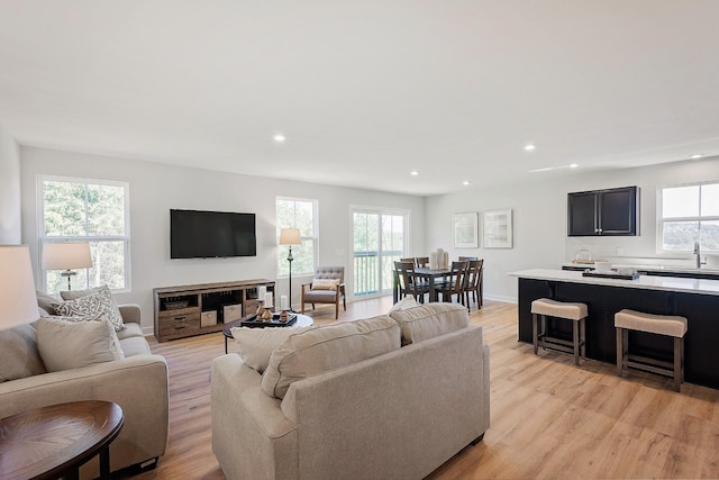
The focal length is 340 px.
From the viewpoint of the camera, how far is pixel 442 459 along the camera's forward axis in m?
1.87

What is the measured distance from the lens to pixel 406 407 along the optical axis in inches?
65.9

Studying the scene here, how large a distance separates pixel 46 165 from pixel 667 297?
6742mm

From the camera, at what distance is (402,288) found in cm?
631

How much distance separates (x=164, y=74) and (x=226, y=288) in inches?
128

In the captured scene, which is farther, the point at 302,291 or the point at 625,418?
the point at 302,291

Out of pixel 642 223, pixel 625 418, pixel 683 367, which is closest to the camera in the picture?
pixel 625 418

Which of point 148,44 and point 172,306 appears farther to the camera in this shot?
point 172,306

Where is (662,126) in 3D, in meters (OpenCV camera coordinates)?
(2.94, -1.10, 3.33)

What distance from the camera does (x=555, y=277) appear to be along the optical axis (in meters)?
3.81

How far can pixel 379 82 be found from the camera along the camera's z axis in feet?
7.80

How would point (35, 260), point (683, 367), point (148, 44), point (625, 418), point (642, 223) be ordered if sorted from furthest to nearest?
point (642, 223)
point (35, 260)
point (683, 367)
point (625, 418)
point (148, 44)

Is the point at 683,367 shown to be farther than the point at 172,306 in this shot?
No

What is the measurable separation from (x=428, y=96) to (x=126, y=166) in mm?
4080

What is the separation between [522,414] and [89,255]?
4.29 metres

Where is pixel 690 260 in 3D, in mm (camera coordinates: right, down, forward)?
(4570, 279, 4738)

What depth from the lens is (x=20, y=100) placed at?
2631mm

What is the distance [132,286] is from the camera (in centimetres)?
455

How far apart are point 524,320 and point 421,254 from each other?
4.39 m

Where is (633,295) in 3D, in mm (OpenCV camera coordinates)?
(2707, 545, 3395)

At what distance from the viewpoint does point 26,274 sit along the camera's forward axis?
125 centimetres

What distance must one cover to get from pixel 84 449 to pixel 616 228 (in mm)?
6575

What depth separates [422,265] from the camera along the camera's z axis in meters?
7.08
